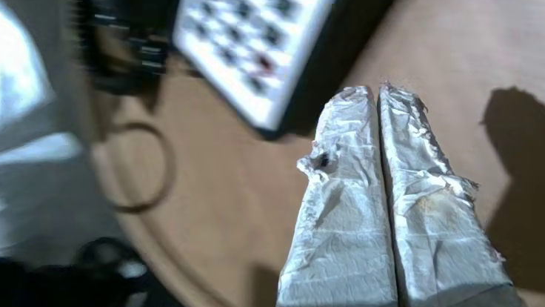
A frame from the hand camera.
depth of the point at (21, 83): 52.8 cm
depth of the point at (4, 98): 52.3 cm
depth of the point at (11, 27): 51.9 cm
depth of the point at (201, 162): 31.0 cm
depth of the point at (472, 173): 19.2 cm
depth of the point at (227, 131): 28.7 cm
